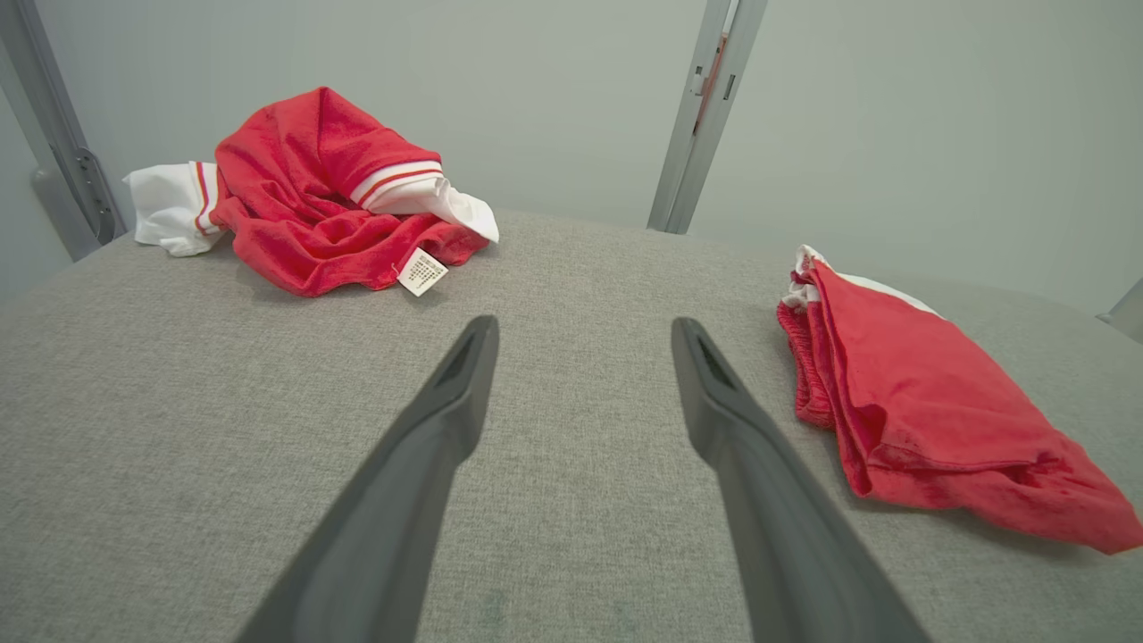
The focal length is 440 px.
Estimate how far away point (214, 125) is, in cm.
68.3
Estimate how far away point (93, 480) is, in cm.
16.8
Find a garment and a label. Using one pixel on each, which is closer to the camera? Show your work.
Garment: at (331, 195), depth ≈ 32.5 cm
Label: at (422, 271), depth ≈ 27.8 cm
Compare the depths: 27.8 < 32.5
Closer: label
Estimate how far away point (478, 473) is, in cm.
19.6
